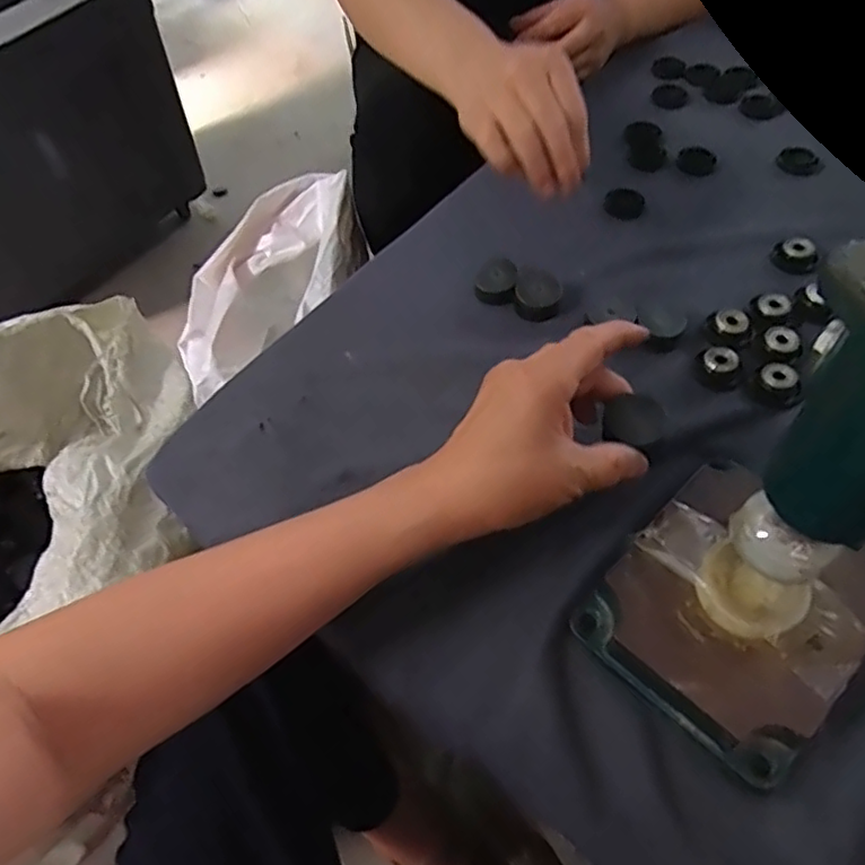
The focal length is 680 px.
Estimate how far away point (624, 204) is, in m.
0.556
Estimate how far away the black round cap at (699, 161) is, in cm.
59.0
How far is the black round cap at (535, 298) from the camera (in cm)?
48.6
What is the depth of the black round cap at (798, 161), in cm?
58.1
